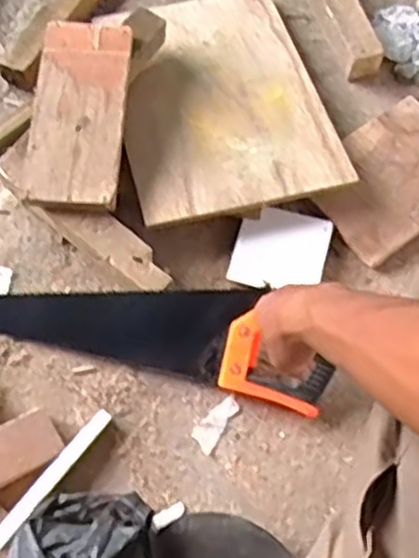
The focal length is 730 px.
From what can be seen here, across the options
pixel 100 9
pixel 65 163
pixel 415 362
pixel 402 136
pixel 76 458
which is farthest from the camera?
pixel 100 9

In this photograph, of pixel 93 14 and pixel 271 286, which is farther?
pixel 93 14

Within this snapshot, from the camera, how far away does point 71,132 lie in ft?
2.59

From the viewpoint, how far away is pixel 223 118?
0.86 metres

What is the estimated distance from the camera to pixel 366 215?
0.83m

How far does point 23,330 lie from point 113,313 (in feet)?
0.32

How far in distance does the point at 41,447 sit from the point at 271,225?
0.34 m

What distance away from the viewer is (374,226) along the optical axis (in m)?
0.82

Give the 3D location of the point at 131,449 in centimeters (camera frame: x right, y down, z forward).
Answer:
(-7.7, 16.6, 72.0)

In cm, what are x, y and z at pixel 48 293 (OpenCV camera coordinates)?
(-17.0, 1.6, 76.7)

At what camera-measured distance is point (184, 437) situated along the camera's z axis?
0.73 m

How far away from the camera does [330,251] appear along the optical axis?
816 mm

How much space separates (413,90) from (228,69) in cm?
23.1

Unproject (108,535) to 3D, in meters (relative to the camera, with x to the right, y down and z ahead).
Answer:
(-0.088, 0.221, 0.638)

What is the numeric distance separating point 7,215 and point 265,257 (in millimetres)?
296

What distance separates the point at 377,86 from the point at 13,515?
65.4 centimetres

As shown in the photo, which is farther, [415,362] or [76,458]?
[76,458]

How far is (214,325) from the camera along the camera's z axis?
29.28 inches

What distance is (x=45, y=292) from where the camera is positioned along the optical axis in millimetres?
781

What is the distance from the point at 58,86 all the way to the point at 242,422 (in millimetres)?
414

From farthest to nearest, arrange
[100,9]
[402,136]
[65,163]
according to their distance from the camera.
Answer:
[100,9]
[402,136]
[65,163]

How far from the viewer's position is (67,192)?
763 mm

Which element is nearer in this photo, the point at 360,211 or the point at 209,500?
the point at 209,500
